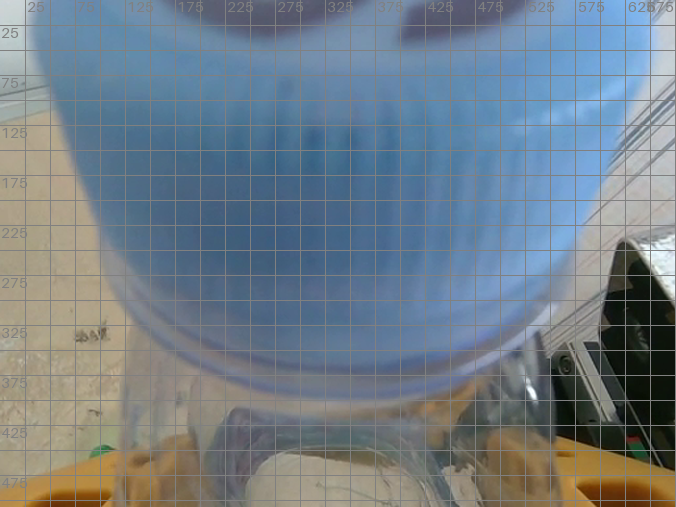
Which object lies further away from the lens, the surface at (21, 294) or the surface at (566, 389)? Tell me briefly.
The more distant is the surface at (21, 294).
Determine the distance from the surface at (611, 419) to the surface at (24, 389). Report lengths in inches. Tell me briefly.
Straight line: 16.7 inches.
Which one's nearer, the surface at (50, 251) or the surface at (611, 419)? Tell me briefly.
The surface at (611, 419), it seems.
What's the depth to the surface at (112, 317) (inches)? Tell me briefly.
It's 18.7 inches away.
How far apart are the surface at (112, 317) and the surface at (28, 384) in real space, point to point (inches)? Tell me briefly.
I get 3.6 inches.
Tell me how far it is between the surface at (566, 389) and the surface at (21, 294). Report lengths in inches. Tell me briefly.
About 18.1 inches apart.
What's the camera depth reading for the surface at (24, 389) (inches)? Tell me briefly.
Depth: 15.8 inches.
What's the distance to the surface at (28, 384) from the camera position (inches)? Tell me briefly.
Roughly 16.0 inches from the viewpoint.
